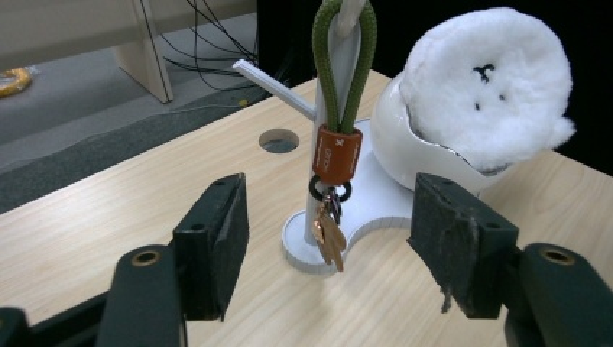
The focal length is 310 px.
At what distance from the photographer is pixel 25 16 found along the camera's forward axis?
3.528ft

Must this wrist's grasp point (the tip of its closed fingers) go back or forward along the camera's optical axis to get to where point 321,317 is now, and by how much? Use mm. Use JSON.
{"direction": "forward", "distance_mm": 121}

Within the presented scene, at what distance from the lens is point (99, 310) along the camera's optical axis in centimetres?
6.2

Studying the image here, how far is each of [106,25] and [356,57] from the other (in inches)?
58.32

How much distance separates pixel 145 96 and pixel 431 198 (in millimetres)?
1802

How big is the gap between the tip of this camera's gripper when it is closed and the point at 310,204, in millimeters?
121

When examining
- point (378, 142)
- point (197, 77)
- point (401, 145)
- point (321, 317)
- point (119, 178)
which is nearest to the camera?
point (321, 317)

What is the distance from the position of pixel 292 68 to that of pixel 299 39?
0.476 ft

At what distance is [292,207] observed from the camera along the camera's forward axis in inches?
12.20

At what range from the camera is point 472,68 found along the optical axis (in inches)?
9.99

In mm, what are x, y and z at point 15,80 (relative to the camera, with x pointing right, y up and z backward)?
(-1477, 474, -1581)

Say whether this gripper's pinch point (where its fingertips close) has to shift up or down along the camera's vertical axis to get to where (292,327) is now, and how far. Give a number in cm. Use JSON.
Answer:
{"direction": "down", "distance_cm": 10.5}

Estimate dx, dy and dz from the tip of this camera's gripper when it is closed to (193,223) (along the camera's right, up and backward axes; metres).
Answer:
(-0.036, -0.004, 0.041)

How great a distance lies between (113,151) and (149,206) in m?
1.20

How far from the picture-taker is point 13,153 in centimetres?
124.7

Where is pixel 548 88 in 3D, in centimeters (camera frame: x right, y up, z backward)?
(20.3, 7.1, -26.1)

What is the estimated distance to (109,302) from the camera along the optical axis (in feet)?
0.17

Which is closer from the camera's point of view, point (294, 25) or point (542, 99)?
point (542, 99)

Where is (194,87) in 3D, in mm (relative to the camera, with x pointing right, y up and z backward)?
(-609, 469, -1702)

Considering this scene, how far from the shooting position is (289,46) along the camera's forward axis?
137.1 cm

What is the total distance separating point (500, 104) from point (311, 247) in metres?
0.20

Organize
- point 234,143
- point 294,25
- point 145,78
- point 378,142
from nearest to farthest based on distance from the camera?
point 378,142, point 234,143, point 294,25, point 145,78

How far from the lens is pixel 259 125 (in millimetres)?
407

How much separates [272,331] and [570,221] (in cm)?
31.0

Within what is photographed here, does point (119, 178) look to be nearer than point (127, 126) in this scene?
Yes

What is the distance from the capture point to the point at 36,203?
0.981 ft

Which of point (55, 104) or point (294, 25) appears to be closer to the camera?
point (294, 25)
